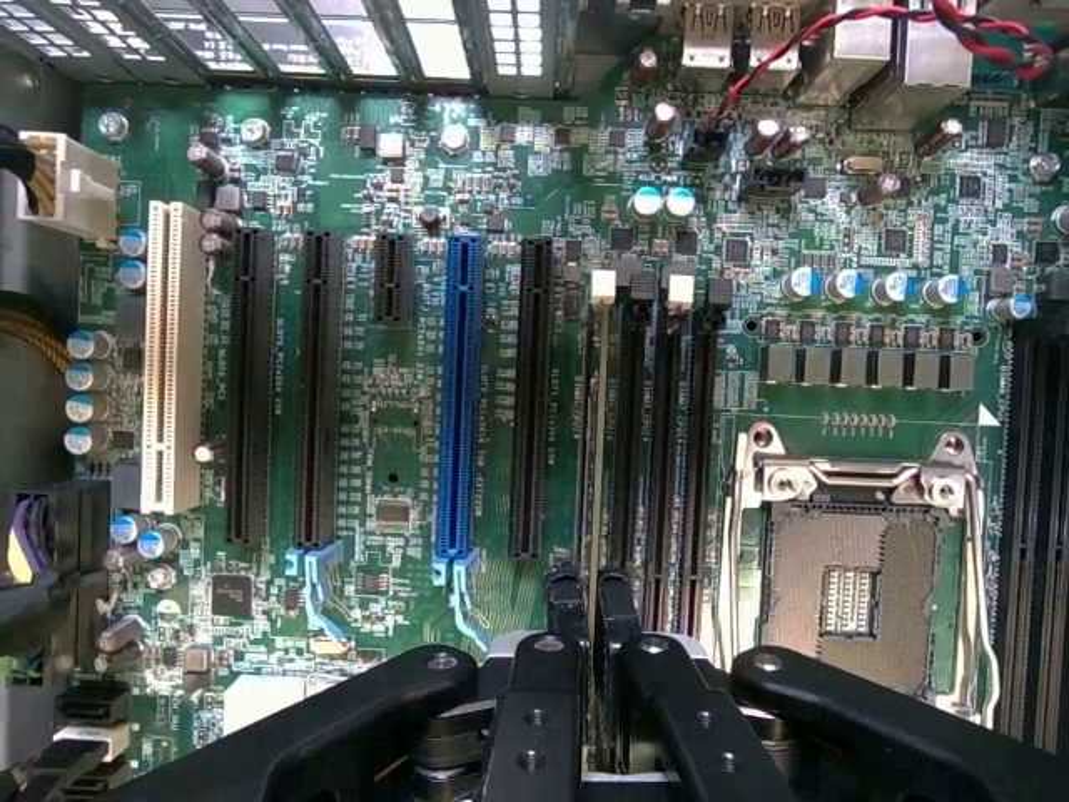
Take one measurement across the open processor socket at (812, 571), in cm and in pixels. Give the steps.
Physical size ≈ 7.7 cm
Opposite edges: (718, 567), (983, 579)
Apparent size = √((983 − 718)² + (579 − 567)²) = 265 px
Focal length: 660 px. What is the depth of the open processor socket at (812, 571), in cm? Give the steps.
Distance from the camera = focal length × physical size / apparent size = 660 × 7.7 / 265 = 19.2 cm
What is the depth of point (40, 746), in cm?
19.2
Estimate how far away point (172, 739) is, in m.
0.20
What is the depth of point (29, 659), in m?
0.17
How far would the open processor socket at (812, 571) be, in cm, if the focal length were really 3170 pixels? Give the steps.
Distance from the camera = focal length × physical size / apparent size = 3170 × 7.7 / 265 = 92.1 cm
